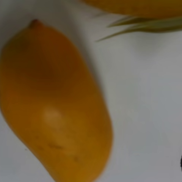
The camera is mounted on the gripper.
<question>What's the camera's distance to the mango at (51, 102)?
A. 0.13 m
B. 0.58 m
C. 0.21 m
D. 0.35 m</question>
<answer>A</answer>
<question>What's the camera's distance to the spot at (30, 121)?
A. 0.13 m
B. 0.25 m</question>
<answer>A</answer>
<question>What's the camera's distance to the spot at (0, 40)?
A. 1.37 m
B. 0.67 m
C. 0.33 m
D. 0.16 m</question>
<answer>D</answer>
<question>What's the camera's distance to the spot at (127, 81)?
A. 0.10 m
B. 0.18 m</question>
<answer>B</answer>
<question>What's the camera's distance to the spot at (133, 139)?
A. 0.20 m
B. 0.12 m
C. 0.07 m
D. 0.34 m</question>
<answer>A</answer>
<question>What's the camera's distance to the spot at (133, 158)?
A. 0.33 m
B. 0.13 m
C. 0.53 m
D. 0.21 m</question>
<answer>D</answer>
